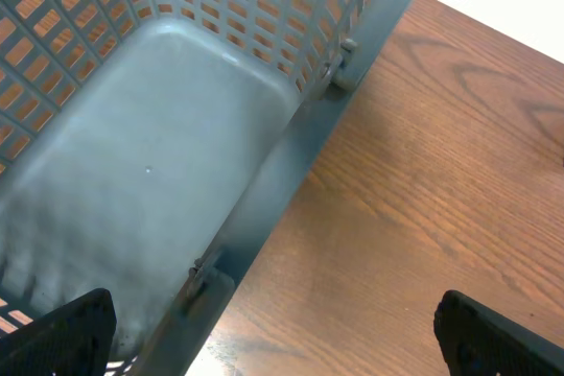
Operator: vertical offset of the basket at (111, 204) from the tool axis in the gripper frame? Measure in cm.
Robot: down by 11.6
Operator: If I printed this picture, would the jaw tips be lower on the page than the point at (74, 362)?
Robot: no
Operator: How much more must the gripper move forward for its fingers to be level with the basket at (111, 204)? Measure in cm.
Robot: 27.3
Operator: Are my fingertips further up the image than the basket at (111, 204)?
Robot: no
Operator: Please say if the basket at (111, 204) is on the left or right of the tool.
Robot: left
